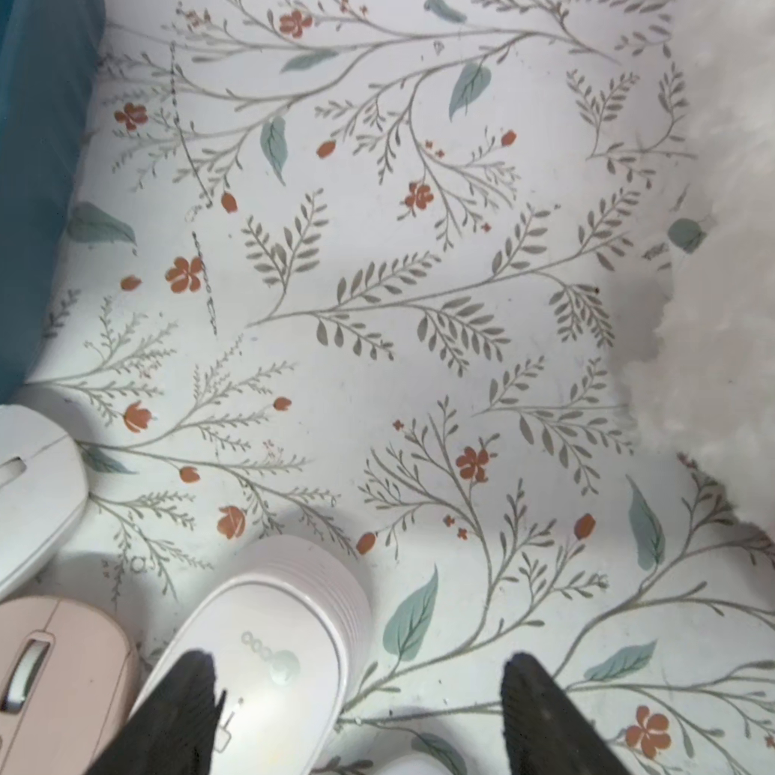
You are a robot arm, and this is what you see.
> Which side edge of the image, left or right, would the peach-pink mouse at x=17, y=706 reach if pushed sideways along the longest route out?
right
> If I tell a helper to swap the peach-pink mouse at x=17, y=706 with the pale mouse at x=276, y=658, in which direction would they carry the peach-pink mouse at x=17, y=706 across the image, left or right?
right
